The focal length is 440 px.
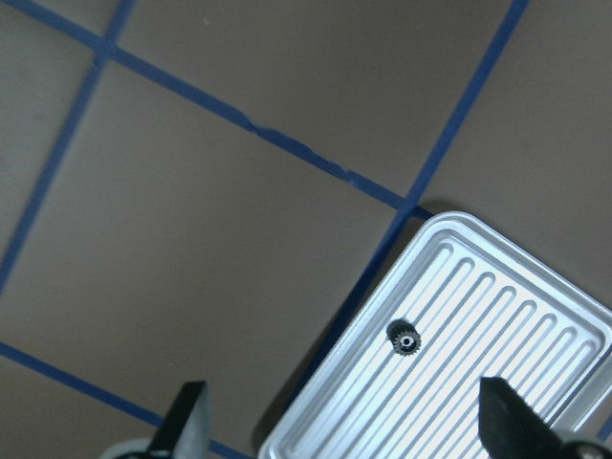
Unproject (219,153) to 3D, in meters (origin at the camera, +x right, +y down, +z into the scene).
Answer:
(-0.064, -0.055, 0.320)

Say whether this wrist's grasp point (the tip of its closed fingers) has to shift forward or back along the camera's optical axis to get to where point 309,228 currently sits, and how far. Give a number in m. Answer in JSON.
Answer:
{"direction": "forward", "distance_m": 0.171}

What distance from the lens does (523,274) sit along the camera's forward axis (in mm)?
340

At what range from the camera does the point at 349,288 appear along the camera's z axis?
34.2 cm

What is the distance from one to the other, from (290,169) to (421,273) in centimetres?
12.3

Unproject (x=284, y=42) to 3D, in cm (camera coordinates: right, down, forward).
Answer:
(-1.6, -13.0, 30.8)

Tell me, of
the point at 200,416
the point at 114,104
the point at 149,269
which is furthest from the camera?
the point at 149,269

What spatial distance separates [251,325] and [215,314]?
0.029 metres

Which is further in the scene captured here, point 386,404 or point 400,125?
point 386,404

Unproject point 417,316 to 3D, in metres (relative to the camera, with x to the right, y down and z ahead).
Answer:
(0.084, 0.067, 0.340)

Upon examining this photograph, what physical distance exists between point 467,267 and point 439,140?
3.82 inches

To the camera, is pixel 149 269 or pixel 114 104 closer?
pixel 114 104

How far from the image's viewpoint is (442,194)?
1.084 feet

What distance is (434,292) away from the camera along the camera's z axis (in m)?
0.335

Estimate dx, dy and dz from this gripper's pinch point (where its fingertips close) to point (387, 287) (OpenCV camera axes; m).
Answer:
(0.048, -0.014, 0.172)

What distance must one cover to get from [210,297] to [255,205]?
0.080 m

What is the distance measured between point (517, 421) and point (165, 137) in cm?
27.9

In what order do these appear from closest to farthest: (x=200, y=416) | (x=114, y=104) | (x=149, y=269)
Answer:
(x=200, y=416), (x=114, y=104), (x=149, y=269)

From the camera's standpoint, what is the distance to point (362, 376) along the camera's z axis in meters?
0.349

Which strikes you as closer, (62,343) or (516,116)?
(516,116)

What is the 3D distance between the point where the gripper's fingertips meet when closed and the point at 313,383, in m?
0.197

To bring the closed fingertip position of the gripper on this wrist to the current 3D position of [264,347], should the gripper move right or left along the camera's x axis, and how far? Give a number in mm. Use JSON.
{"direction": "left", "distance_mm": 46}

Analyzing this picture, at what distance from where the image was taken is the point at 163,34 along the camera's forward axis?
0.306m

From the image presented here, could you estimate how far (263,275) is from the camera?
0.337 m

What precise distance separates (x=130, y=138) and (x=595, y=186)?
0.342 m

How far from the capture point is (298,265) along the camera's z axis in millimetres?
336

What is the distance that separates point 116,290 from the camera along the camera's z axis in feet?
1.106
